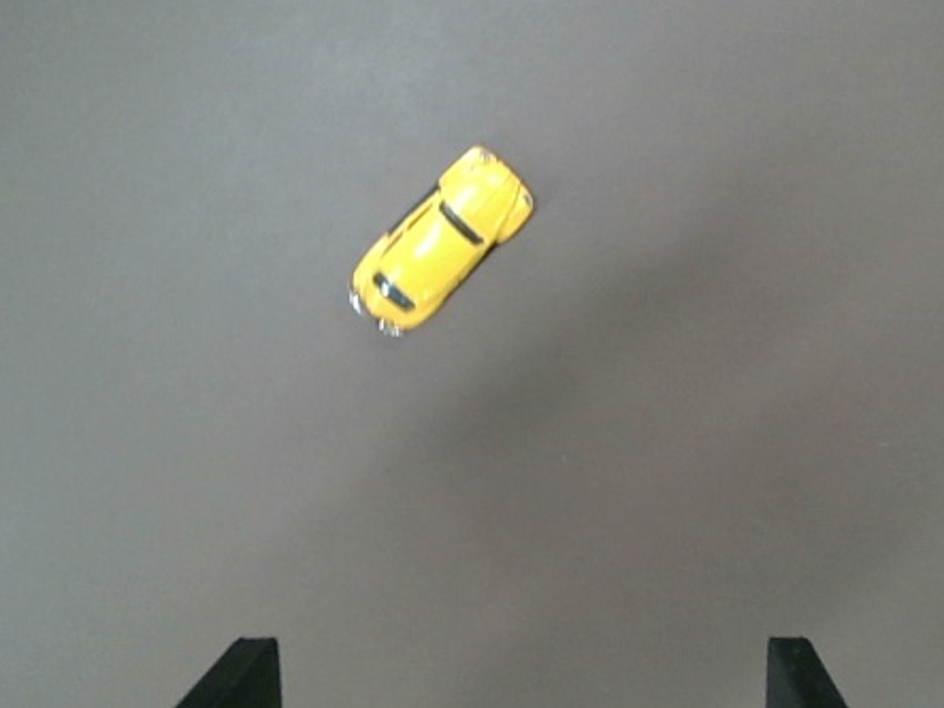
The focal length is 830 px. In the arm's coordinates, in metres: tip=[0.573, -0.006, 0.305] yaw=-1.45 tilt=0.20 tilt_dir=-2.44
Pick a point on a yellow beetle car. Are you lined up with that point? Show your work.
Yellow beetle car: at (478, 203)
Where the gripper would land: (497, 312)
Offset right in the image ≈ -0.007 m
Offset up in the image ≈ 0.063 m
Image right, in the arm's axes = (cos(yaw), sin(yaw)) = (cos(-1.45), sin(-1.45)) = (0.121, -0.993)
Image up, in the arm's axes = (-sin(yaw), cos(yaw)) = (0.993, 0.121)
Move = offset right * image right + offset up * image up = -0.007 * (0.121, -0.993) + 0.063 * (0.993, 0.121) = (0.062, 0.015) m
New position = tip + move = (0.573, -0.006) + (0.062, 0.015) = (0.635, 0.009) m
Length of the move = sqrt(0.062^2 + 0.015^2) = 0.064 m
Lined up (within 0.02 m)? 0.064 >= 0.02, so no
